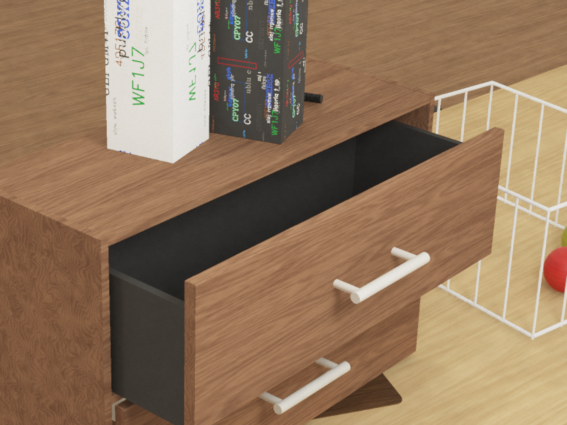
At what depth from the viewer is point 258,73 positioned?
4.393 feet

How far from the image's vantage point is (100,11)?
16.661ft

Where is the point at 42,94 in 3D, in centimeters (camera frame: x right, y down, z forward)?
(-74.1, -36.3, 429.7)

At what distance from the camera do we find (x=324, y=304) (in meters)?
1.278

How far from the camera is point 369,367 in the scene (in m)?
1.551

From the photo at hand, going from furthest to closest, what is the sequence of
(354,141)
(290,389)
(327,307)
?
(354,141) → (290,389) → (327,307)

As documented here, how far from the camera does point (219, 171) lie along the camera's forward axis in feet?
4.263

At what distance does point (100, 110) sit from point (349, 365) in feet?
9.367

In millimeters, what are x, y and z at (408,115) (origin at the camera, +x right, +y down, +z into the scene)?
(137, -106, 1528)

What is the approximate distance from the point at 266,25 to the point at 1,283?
0.344 metres

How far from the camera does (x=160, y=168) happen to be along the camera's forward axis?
1.299 metres

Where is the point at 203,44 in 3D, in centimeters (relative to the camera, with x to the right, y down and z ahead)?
(-7.6, -15.8, 131.4)

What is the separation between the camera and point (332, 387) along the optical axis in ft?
4.924

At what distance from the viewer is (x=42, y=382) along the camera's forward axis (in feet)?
4.205

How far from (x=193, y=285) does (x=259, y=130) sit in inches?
11.13

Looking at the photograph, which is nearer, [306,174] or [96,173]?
[96,173]

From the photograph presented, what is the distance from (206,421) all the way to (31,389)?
0.201m

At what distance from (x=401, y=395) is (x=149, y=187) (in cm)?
45.1

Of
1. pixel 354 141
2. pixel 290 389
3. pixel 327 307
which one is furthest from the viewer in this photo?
pixel 354 141

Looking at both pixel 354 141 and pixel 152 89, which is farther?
pixel 354 141

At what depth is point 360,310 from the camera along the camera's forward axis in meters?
1.331

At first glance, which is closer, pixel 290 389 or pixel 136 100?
pixel 136 100

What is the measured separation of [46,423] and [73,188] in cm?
22.5
